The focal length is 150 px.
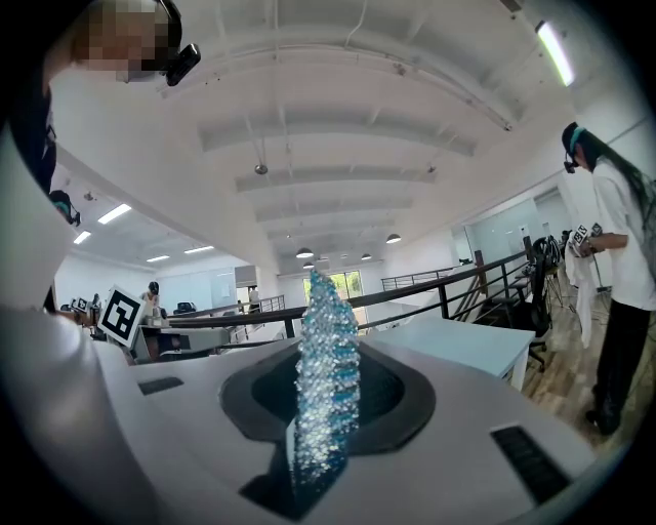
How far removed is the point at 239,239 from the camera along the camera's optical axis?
364.8 centimetres

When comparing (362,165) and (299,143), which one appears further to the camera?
(362,165)

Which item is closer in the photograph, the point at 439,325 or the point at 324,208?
the point at 439,325

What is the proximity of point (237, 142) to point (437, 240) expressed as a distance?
598.9cm

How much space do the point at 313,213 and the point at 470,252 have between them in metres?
5.435

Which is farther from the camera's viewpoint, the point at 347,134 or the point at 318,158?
the point at 318,158

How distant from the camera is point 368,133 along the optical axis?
7.606ft

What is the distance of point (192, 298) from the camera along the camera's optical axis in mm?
4283

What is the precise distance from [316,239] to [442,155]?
522.0cm

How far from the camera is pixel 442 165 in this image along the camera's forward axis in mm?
3312

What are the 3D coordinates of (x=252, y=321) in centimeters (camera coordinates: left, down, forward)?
(59.7, 46.7, 107.0)

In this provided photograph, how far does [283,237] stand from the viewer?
564.8cm

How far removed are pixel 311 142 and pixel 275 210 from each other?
243.7cm

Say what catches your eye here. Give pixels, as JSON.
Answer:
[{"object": "glittery scrubber", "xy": [325, 379]}]

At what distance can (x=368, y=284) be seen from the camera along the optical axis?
732.8cm

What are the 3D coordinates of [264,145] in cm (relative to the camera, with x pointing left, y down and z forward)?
(119.0, -210.4, 230.1)

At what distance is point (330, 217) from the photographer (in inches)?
209.11

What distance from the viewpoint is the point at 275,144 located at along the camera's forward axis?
2339mm
